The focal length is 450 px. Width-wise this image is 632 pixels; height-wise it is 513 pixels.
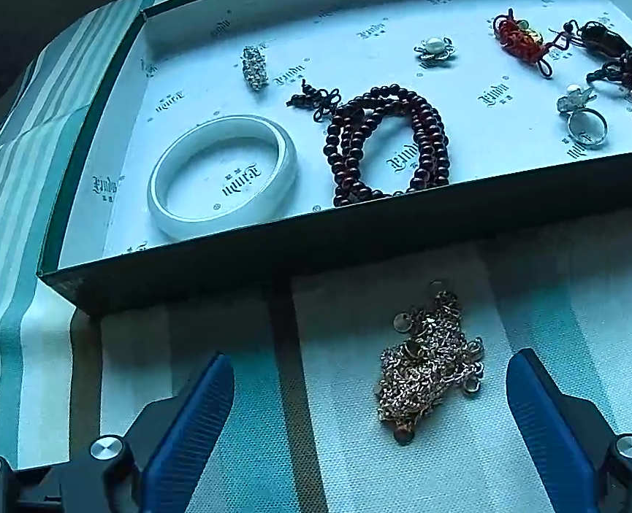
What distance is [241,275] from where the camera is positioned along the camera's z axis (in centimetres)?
15.6

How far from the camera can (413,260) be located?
0.16 meters

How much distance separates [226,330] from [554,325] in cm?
11.4

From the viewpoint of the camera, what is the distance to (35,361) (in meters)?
0.17

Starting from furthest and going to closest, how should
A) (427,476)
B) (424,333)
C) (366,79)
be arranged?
1. (366,79)
2. (424,333)
3. (427,476)

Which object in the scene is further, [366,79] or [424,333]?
[366,79]

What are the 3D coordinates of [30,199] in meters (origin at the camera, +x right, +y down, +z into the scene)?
(-0.176, -0.033, 0.233)

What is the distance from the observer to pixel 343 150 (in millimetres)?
183

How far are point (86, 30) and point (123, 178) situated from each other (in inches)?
12.77

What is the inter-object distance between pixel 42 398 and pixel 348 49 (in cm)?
23.6

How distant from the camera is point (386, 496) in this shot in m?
0.12

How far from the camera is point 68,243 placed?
16.7 cm

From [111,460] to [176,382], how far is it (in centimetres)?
8.1

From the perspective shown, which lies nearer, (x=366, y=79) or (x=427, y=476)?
(x=427, y=476)

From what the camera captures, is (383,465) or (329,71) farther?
(329,71)

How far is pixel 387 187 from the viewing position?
6.92 inches

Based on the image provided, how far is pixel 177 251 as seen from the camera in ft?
0.46

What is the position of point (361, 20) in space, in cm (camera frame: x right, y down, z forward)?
(2.5, -14.8, 25.3)

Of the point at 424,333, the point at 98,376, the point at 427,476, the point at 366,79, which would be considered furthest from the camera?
the point at 366,79

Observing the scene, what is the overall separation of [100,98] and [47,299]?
0.11 metres

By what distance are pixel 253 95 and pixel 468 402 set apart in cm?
18.5

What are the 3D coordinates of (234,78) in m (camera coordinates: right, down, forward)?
(-0.049, -0.102, 0.242)

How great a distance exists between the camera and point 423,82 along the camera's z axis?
208 millimetres
